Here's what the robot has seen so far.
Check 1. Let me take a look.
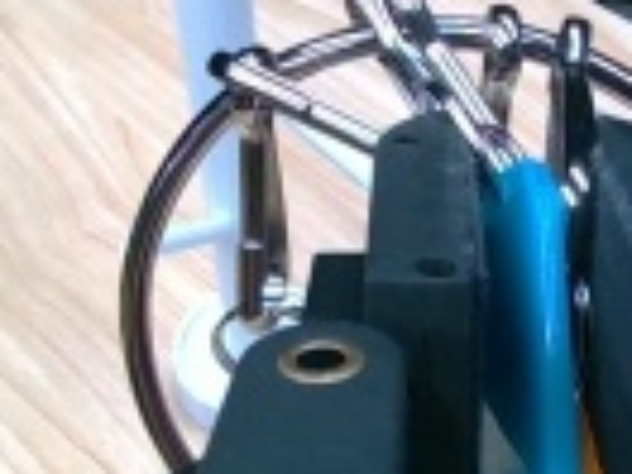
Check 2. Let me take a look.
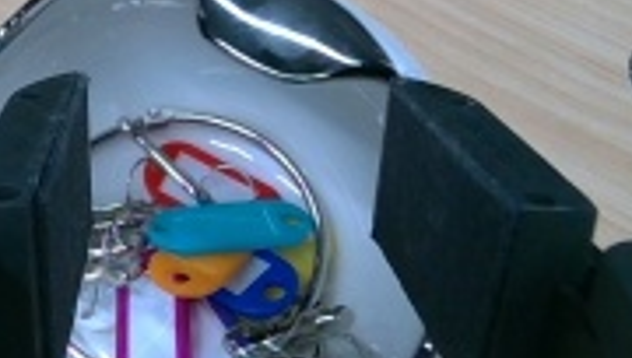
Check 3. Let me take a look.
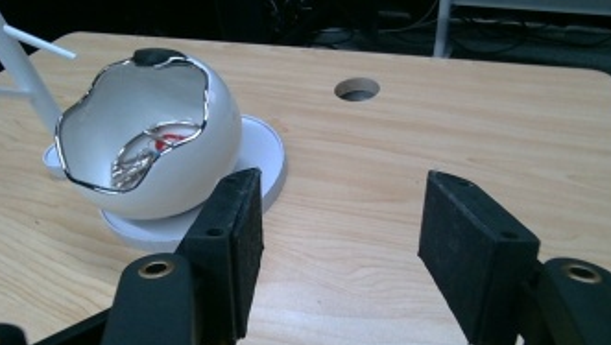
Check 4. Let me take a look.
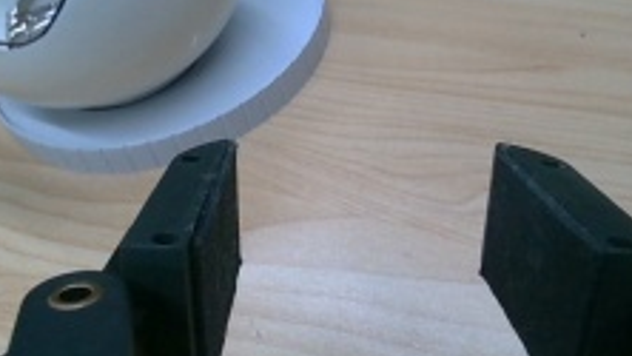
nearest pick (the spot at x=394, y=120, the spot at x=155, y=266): the spot at x=155, y=266
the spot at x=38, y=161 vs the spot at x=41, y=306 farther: the spot at x=38, y=161
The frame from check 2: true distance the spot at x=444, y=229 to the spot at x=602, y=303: 2.0 cm
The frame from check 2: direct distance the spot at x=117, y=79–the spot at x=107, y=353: 7.9 cm
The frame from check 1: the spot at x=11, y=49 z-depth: 52.4 cm
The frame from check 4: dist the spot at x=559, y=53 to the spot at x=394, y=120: 7.8 cm
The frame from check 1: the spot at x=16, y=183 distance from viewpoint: 45.8 cm
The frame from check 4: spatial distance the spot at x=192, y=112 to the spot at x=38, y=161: 7.7 cm
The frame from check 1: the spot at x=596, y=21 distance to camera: 51.5 cm
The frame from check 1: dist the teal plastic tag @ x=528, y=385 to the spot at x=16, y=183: 39.7 cm
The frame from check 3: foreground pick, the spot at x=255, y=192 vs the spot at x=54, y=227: the spot at x=255, y=192
